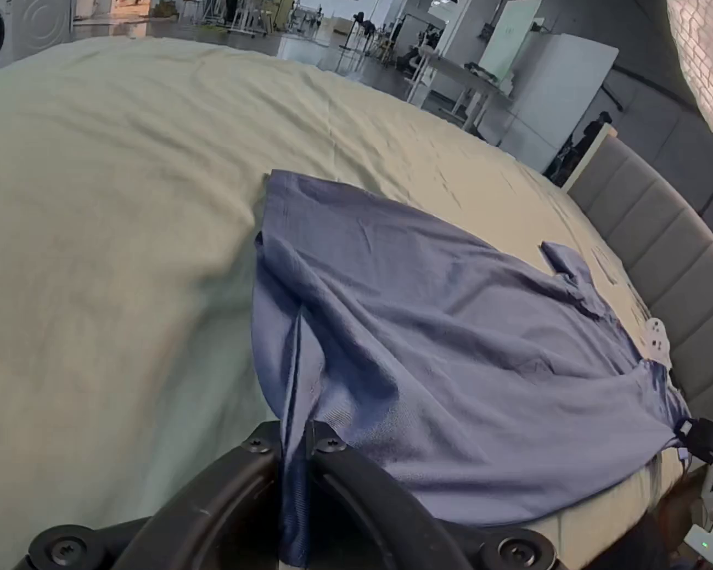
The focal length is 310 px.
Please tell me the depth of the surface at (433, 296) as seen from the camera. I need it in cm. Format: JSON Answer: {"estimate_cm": 24.7}
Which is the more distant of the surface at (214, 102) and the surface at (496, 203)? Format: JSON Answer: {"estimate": "surface at (496, 203)"}
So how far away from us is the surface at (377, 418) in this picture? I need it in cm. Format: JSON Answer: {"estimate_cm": 14.2}
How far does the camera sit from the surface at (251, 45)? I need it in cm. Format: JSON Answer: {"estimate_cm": 326.5}
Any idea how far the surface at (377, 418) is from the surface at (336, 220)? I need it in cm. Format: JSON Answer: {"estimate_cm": 17.1}
